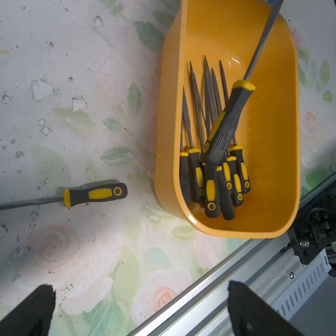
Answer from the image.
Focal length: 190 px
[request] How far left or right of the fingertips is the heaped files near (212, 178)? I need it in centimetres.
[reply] right 8.0
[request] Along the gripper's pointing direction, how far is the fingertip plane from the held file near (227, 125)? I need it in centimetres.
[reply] 12.5
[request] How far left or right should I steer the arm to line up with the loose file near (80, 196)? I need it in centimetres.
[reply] left 5.7
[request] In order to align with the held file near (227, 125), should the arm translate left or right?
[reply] right
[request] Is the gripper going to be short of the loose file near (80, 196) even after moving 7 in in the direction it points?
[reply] No
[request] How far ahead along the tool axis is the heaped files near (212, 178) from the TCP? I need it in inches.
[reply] 5.0
